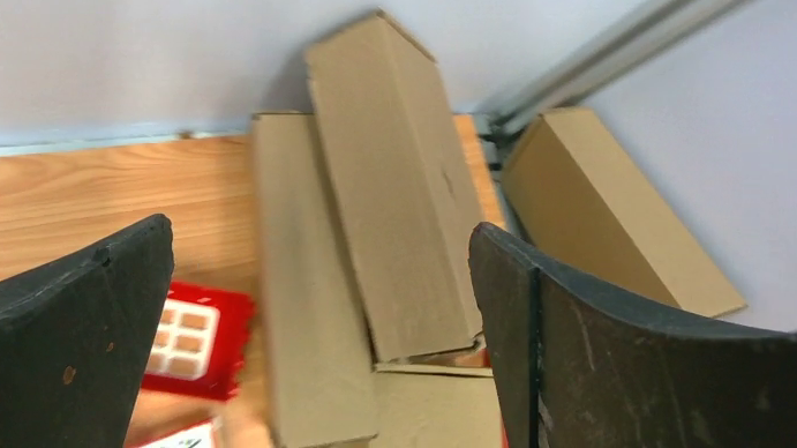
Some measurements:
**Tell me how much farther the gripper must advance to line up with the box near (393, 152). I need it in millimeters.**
90 mm

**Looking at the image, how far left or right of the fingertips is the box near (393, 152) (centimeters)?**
Right: 3.4 cm

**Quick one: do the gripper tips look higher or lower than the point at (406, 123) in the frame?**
Lower

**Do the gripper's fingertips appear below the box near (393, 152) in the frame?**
Yes

